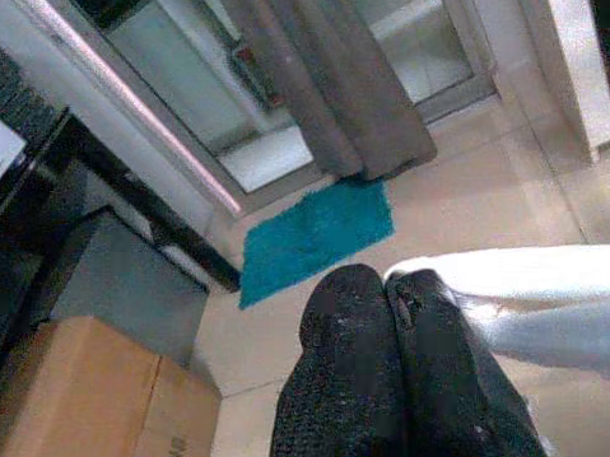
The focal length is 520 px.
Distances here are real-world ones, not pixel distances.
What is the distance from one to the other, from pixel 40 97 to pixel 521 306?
4.048ft

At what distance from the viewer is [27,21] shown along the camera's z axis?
1315 millimetres

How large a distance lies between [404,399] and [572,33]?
3.311 feet

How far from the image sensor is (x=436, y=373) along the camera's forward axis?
64 mm

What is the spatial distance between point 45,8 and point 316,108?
27.73 inches

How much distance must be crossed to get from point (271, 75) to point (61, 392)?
78.5 centimetres

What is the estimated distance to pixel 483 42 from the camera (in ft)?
4.093

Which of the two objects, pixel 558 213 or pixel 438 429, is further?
pixel 558 213

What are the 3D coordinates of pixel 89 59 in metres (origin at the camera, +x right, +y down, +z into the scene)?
(-0.556, -0.439, 1.390)

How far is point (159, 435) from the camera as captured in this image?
103.6 centimetres

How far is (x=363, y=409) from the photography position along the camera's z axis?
6.0 cm

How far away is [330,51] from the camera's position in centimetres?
113.4

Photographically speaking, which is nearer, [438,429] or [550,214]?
[438,429]

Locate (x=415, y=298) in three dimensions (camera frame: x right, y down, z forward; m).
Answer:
(0.017, 0.011, 0.080)

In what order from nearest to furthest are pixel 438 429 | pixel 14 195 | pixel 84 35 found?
1. pixel 438 429
2. pixel 14 195
3. pixel 84 35

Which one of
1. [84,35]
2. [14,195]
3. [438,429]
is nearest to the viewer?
[438,429]

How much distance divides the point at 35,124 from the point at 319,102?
1.994 ft

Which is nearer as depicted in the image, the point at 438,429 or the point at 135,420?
the point at 438,429

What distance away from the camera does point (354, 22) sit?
1.112 meters

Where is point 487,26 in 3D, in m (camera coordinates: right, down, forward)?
(0.426, -0.473, 1.193)

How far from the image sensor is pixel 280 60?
116.5 centimetres

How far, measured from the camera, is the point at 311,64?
3.859 ft

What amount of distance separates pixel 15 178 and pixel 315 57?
2.134 feet
